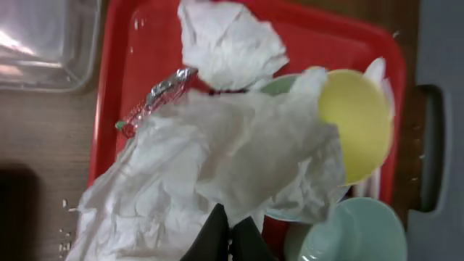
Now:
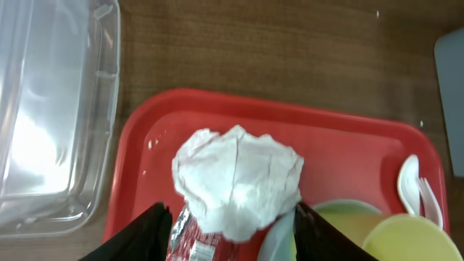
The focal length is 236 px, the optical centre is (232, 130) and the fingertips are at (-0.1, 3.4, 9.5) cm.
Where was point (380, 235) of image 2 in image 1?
[329, 87]
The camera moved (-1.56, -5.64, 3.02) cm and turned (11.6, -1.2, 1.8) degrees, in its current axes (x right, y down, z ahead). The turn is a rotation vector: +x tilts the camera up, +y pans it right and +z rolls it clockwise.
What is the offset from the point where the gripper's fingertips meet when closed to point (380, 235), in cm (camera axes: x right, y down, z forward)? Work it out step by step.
Match in image 1: (329, 87)
Lens distortion: small
Without the rotation = (329, 87) rotated by (-11.6, 1.2, -1.8) degrees = (332, 132)
Disparity in y = 132 - 235 = -103 px
Pixels from centre = 132 - 130 = 2 px
Depth = (focal length × move down - pixels from centre × move ahead) / disparity = (236 × (-5.64) - 2 × 3.02) / (-103) = (-1331.04 - 6.04) / (-103) = -1337.08 / (-103) = 13.0 cm
Right of the camera = (x - centre x) × depth / focal length = (380 - 232) × 13.0 / 236 = 8.2 cm
Down from the camera = (y - centre y) × depth / focal length = (235 - 130) × 13.0 / 236 = 5.8 cm
Offset = (right, down, depth) - fingertips = (8.2, 5.8, 13.0) - (-0.1, 3.4, 9.5) = (8.3, 2.4, 3.5) cm
Between the fingers? no
